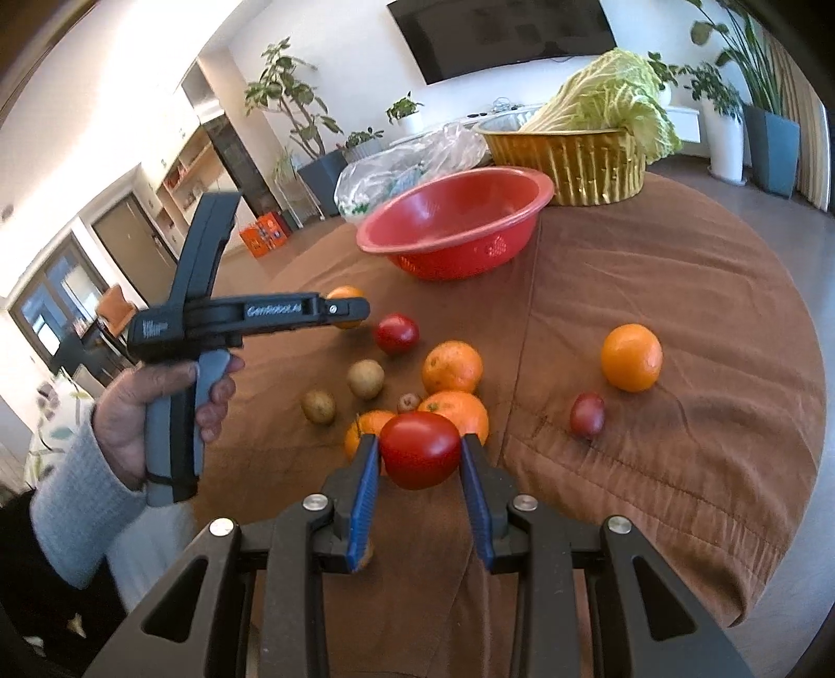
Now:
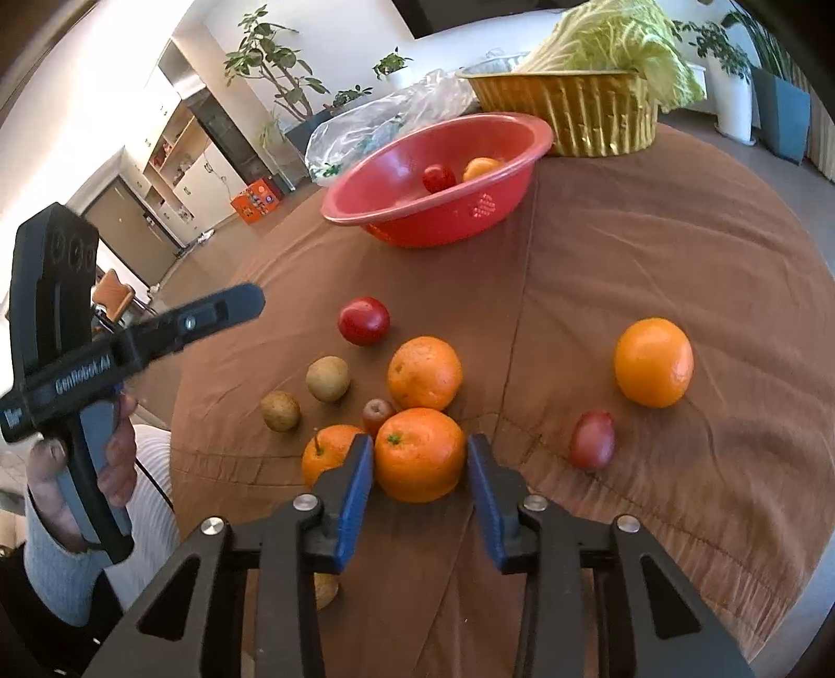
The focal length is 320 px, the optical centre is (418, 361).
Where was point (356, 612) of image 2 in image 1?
[389, 574]
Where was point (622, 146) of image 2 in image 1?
[613, 195]
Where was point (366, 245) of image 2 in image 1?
[391, 276]
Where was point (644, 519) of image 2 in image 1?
[635, 475]
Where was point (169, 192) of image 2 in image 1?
[179, 216]
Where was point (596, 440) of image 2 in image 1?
[590, 413]
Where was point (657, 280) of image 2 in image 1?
[636, 302]
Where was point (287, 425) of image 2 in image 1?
[326, 417]
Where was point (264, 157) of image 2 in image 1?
[275, 192]
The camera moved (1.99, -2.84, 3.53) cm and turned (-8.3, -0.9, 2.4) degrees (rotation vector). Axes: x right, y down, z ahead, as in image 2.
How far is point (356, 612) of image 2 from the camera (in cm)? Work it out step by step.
In image 1: (389, 574)
Lens distortion: too large to triangulate
Depth by eye ≈ 11.0 cm
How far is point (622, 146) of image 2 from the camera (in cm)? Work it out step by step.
In image 1: (613, 195)
Lens distortion: too large to triangulate
Depth by eye ≈ 20.9 cm
